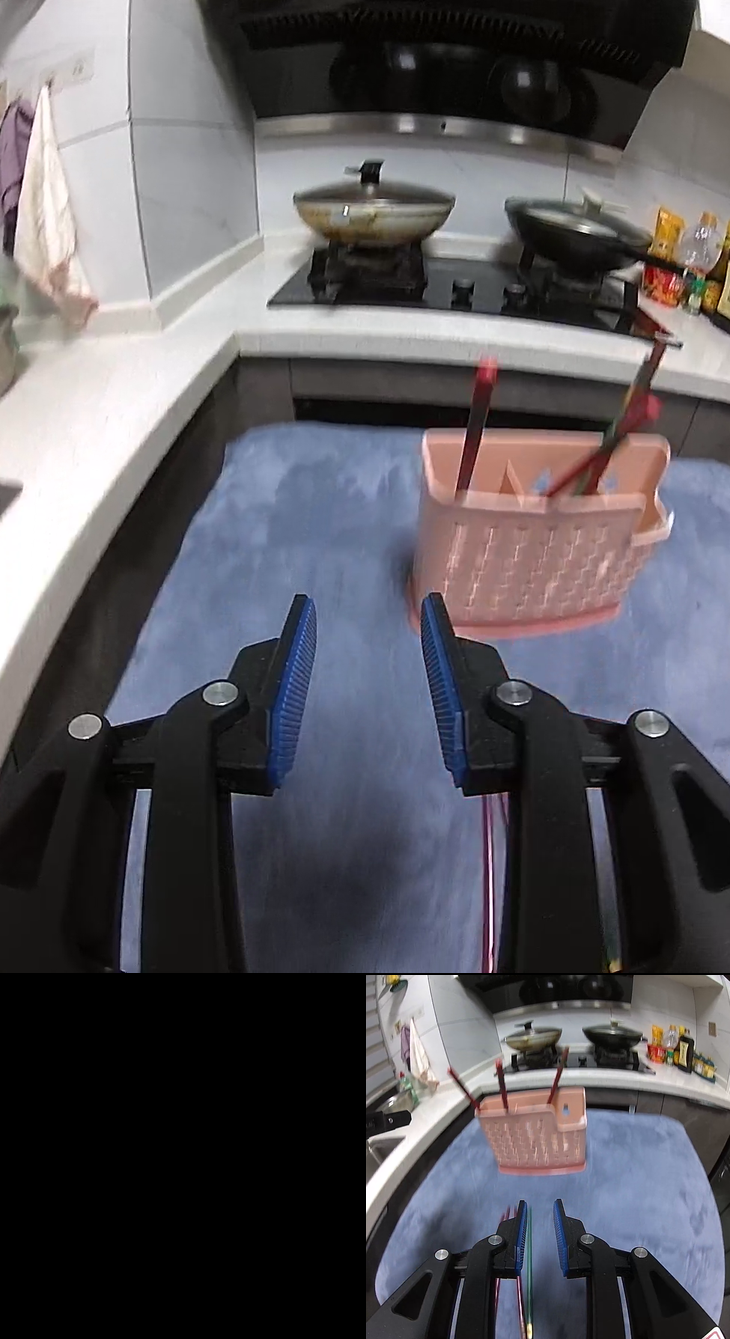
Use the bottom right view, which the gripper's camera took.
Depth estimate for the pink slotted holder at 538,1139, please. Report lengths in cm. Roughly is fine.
30 centimetres
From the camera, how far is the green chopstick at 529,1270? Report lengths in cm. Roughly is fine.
22 centimetres
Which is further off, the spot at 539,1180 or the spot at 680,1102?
the spot at 680,1102
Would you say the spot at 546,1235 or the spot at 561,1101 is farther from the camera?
the spot at 561,1101
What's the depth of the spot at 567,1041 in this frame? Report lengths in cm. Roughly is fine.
99 centimetres
